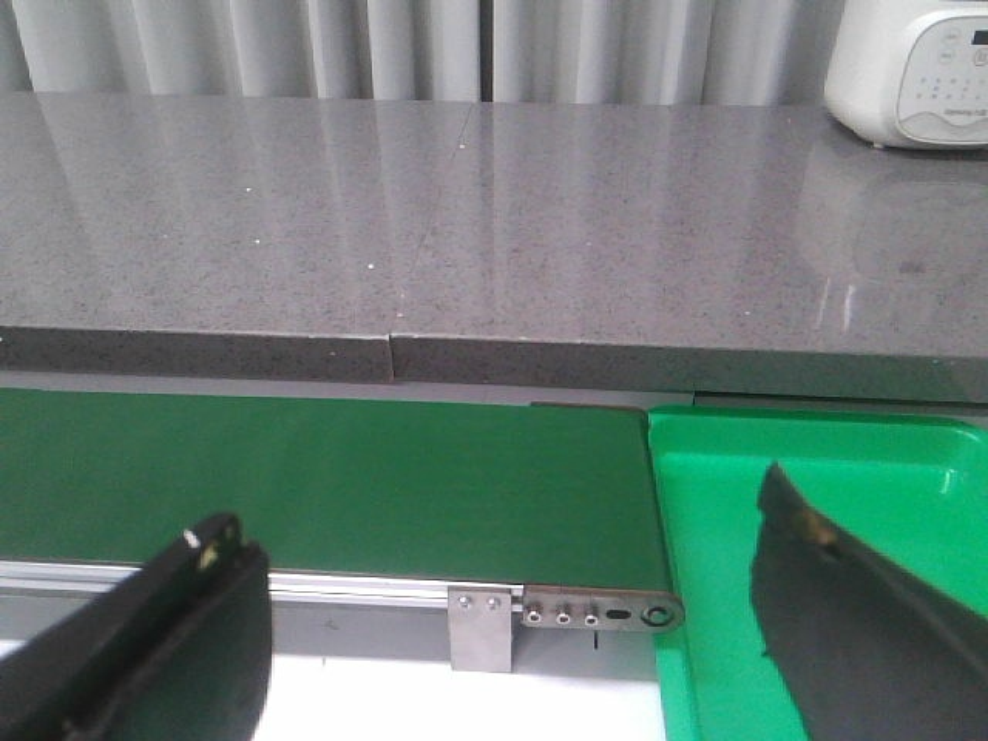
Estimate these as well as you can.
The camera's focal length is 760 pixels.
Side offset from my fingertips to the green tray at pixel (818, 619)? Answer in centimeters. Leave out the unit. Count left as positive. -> -3.8
